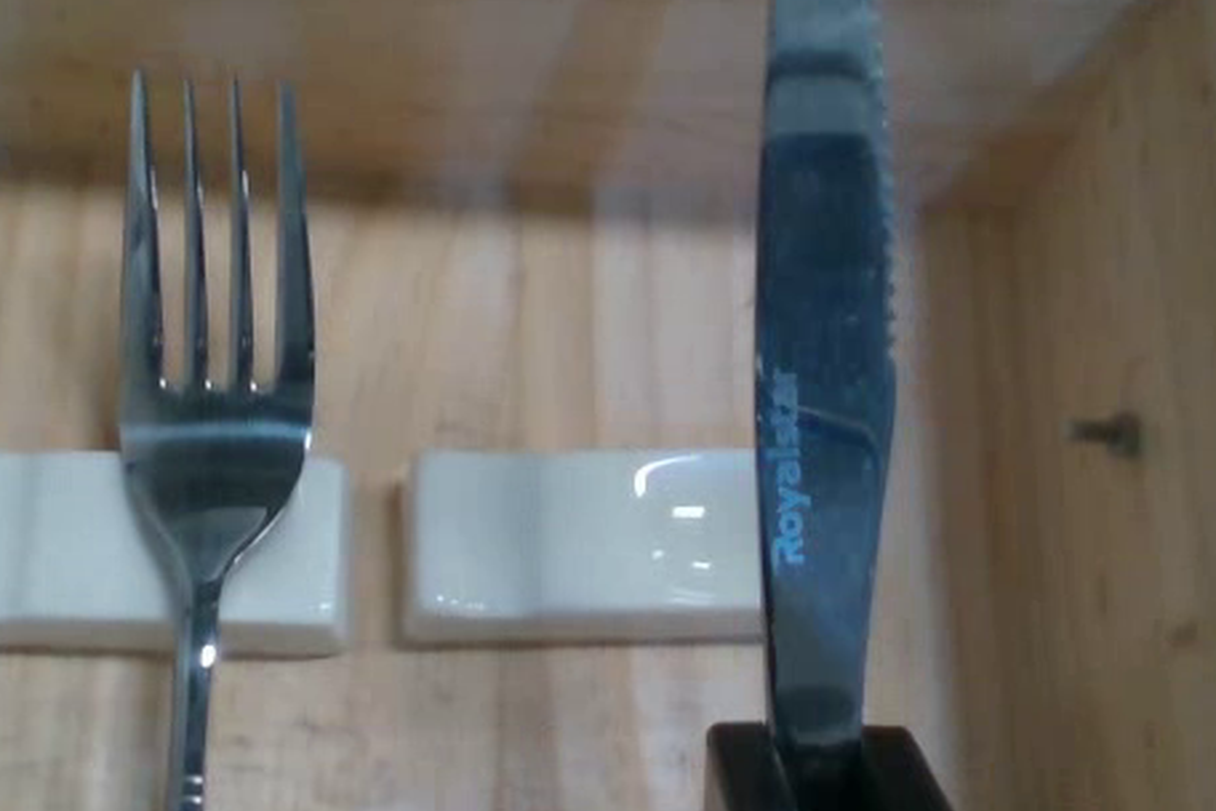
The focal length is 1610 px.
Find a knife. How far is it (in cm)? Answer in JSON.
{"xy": [825, 422], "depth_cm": 18.3}
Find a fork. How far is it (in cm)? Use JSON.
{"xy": [209, 449], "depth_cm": 27.7}
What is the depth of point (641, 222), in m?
0.326
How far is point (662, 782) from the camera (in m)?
0.288
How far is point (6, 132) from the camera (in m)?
0.312
